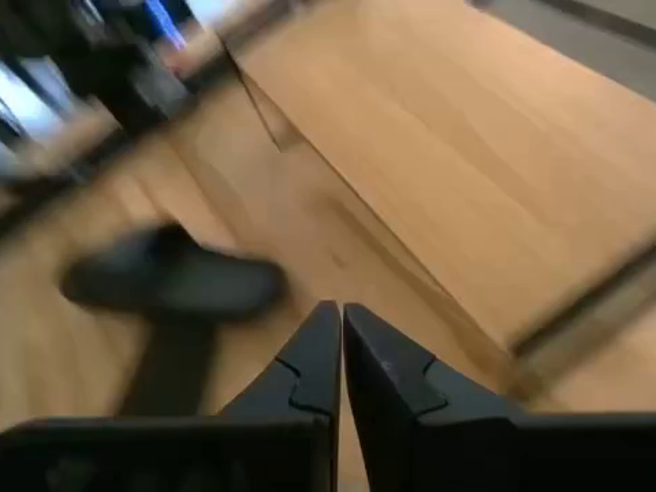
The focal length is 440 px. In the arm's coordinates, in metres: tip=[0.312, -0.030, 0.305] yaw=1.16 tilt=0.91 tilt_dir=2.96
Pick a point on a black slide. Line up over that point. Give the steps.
Black slide: pixel (175, 279)
Where the gripper would land: (432, 448)
Error right in the image ≈ -0.240 m
Error up in the image ≈ 0.165 m
Image right, in the arm's axes = (cos(yaw), sin(yaw)) = (cos(1.16), sin(1.16)) = (0.399, 0.917)
Image up, in the arm's axes = (-sin(yaw), cos(yaw)) = (-0.917, 0.399)
Move = error right * image right + error up * image up = -0.240 * (0.399, 0.917) + 0.165 * (-0.917, 0.399) = (-0.247, -0.154) m
New position = tip + move = (0.312, -0.030) + (-0.247, -0.154) = (0.065, -0.184) m
Distance to move = sqrt((-0.247)^2 + (-0.154)^2) = 0.291 m
Lined up before the move (within 0.02 m)? 0.291 >= 0.02, so no
